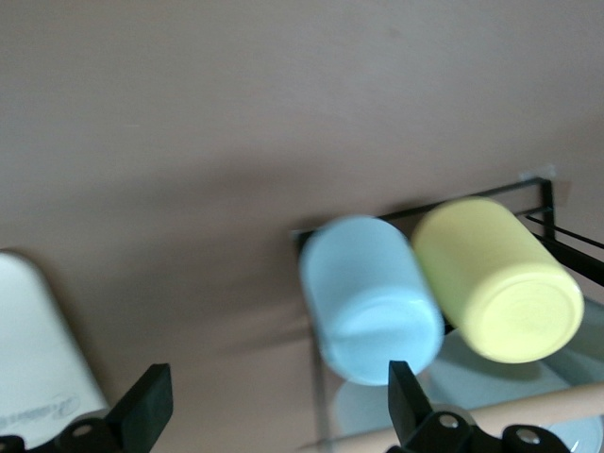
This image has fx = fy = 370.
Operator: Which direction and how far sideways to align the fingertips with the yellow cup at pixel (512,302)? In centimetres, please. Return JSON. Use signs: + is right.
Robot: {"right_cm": 11.1}
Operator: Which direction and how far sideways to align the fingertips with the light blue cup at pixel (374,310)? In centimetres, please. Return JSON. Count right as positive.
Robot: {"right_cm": 4.7}
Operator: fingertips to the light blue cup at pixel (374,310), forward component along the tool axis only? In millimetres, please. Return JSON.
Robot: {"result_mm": 30}
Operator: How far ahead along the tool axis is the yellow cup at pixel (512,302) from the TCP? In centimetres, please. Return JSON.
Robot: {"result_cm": 1.5}
